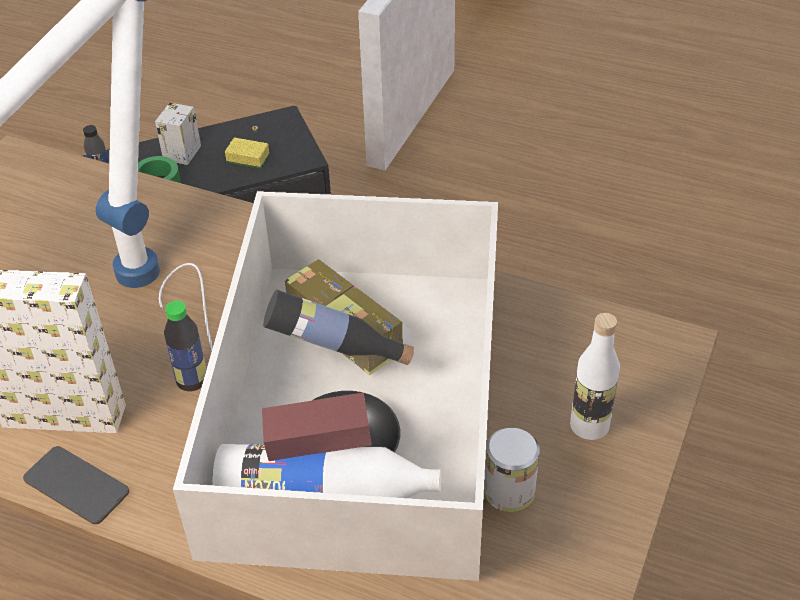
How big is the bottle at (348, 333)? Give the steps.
Actual size ≈ 23.7 cm
Opposite edges: (267, 307), (412, 355)
Size in the image = √((412 - 267)² + (355 - 307)²) = 153 px
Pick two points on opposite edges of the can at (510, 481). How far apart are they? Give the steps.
Actual size ≈ 12.4 cm
Opposite edges: (509, 511), (514, 427)
Size in the image = √((514 - 509)² + (511 - 427)²) = 84 px
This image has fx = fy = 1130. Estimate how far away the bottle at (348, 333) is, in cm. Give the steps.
Distance from the camera = focal length · actual size / size in the image = 1130 · 23.7 / 153 = 175.0 cm
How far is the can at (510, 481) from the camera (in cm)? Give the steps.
Distance from the camera = focal length · actual size / size in the image = 1130 · 12.4 / 84 = 166.8 cm
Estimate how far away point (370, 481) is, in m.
1.53
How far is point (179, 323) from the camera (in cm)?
170.9
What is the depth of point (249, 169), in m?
2.70
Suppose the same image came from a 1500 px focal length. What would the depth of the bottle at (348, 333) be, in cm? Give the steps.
Distance from the camera = focal length · actual size / size in the image = 1500 · 23.7 / 153 = 232.4 cm
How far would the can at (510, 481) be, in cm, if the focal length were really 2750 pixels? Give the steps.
Distance from the camera = focal length · actual size / size in the image = 2750 · 12.4 / 84 = 406.0 cm
